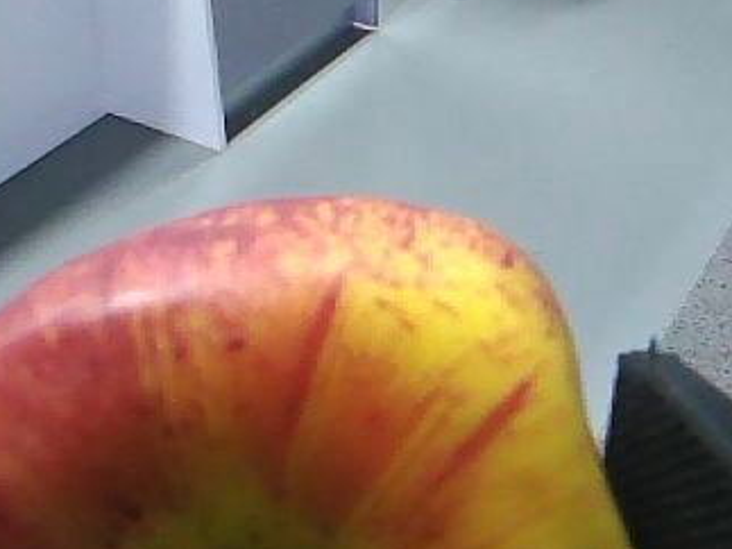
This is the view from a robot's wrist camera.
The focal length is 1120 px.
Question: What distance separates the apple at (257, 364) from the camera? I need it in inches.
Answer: 3.5 in

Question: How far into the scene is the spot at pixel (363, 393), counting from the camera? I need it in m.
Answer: 0.090 m

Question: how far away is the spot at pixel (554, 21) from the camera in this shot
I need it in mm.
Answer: 2677 mm

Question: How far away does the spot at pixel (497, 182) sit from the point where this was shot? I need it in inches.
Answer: 85.0 in

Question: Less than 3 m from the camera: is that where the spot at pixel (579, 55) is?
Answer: yes

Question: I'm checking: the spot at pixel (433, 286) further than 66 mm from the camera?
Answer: yes

